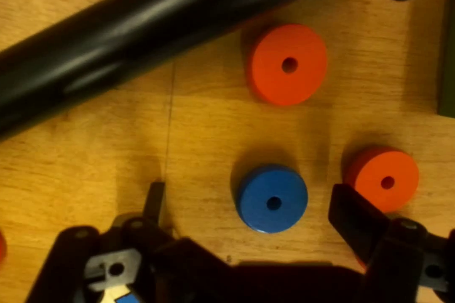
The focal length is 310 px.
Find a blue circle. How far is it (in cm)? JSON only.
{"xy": [271, 202], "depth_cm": 15.9}
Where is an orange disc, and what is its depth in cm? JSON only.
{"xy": [286, 70], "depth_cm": 14.2}
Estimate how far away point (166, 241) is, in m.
0.101
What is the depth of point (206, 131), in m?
0.155
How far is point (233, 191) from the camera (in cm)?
16.5
